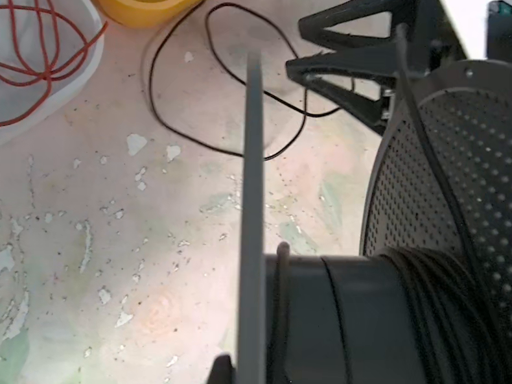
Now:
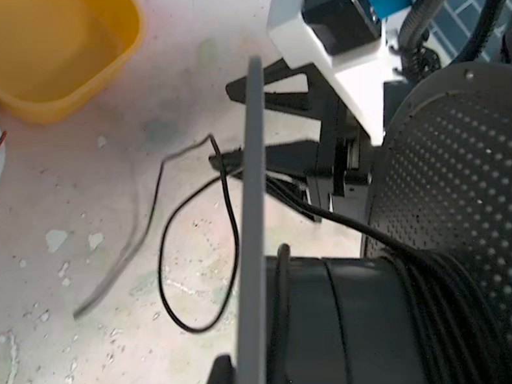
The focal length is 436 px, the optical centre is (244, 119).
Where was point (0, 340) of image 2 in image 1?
[78, 227]
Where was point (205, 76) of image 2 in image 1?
[296, 9]
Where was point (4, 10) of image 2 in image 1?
out of view
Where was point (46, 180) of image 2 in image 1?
[134, 84]
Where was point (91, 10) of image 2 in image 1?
out of view
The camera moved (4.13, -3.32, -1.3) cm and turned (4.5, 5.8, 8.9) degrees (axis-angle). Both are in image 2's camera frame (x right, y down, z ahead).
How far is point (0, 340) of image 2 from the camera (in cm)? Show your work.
Match in image 1: (78, 227)
Lens distortion: small, but non-square pixels can throw off triangulation
Estimated depth: about 36.8 cm
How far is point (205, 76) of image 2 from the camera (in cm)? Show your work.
Match in image 1: (296, 9)
Lens distortion: small, but non-square pixels can throw off triangulation
Estimated depth: about 53.0 cm
